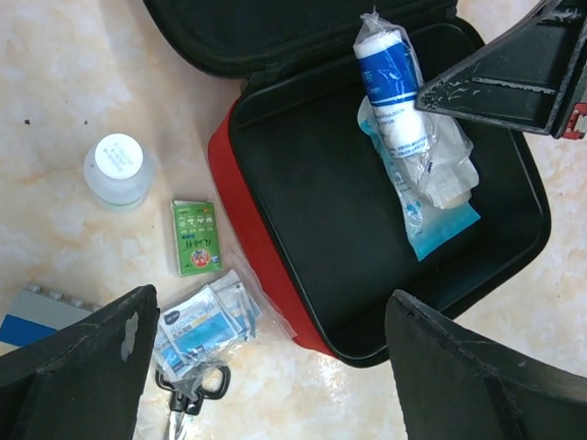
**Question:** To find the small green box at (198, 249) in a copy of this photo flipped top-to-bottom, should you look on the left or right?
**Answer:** Left

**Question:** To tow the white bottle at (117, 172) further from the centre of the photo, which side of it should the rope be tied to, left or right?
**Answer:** Left

